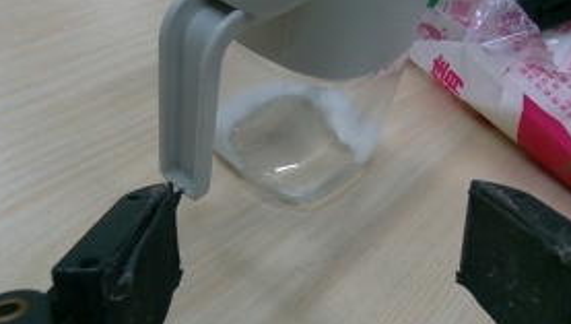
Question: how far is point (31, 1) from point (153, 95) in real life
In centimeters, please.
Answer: Roughly 13.5 cm

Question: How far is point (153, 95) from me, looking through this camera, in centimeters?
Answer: Roughly 24.6 cm

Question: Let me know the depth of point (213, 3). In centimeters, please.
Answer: Roughly 13.6 cm

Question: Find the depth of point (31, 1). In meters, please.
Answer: Roughly 0.303 m

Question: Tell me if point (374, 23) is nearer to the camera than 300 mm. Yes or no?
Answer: Yes

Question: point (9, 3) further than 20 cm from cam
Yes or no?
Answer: Yes

